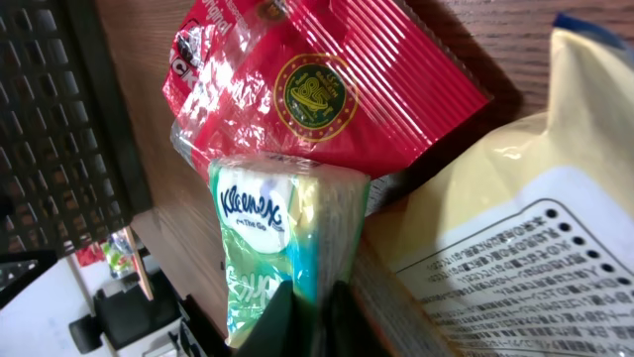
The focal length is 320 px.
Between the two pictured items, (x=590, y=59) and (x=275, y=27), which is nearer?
(x=590, y=59)

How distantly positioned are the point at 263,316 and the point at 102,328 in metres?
2.822

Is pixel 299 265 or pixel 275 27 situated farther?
pixel 275 27

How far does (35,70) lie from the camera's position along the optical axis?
365 millimetres

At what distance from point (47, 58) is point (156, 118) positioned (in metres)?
0.162

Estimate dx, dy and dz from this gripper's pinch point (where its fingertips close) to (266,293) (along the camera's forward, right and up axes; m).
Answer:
(0.003, -0.014, 0.000)

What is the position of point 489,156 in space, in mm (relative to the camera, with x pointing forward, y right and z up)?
(67, 37, 5)

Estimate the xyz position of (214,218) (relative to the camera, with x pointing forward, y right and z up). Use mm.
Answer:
(299, -93, -38)

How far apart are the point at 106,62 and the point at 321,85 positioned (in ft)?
1.378

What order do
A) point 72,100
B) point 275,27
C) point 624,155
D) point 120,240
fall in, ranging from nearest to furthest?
point 624,155 < point 275,27 < point 72,100 < point 120,240

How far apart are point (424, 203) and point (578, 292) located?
3.7 cm

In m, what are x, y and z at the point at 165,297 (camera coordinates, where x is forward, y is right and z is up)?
(2.378, -1.102, -0.895)

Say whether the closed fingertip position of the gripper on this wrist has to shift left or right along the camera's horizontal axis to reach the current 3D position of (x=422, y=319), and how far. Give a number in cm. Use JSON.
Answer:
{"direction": "right", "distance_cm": 3.3}

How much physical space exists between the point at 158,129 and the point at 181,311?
311 millimetres

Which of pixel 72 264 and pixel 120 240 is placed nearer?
pixel 120 240

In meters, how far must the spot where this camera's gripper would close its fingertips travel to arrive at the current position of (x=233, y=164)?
0.047

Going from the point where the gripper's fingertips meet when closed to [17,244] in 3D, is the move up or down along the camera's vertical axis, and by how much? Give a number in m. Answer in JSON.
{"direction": "down", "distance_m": 0.048}

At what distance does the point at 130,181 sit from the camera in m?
0.464

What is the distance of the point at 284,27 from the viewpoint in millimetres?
107

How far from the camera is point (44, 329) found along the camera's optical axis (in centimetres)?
207.7

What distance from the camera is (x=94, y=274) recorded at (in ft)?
7.019

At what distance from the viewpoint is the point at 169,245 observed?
499 mm

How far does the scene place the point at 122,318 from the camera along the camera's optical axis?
2227mm

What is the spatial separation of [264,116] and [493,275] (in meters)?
0.083

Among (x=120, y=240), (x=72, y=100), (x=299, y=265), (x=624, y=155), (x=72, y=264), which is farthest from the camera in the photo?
(x=72, y=264)

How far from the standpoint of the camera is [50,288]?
6.728ft

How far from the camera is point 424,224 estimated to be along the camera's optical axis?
3.41 inches
